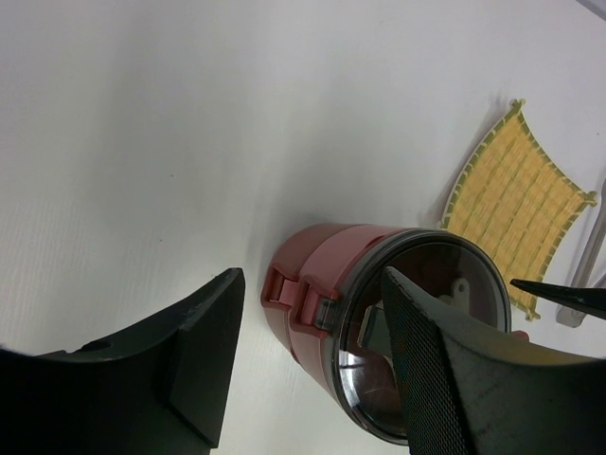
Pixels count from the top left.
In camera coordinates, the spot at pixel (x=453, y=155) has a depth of 473 mm.
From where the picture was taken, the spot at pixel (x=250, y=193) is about 374 mm away.
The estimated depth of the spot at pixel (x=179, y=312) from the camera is 97 mm.
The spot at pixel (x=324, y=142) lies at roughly 403 mm from the camera.
